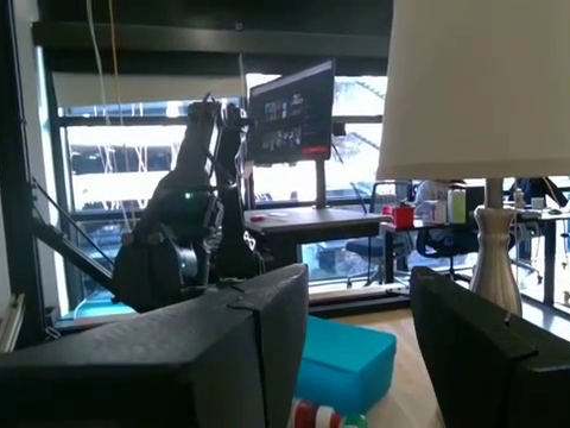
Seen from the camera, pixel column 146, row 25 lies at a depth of 3.48 m.
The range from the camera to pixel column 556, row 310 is 2.78 m.
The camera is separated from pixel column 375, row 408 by 0.47 m.
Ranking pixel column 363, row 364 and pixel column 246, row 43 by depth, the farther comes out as pixel column 246, row 43.
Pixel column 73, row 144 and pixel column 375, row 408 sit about 3.77 m from each other.
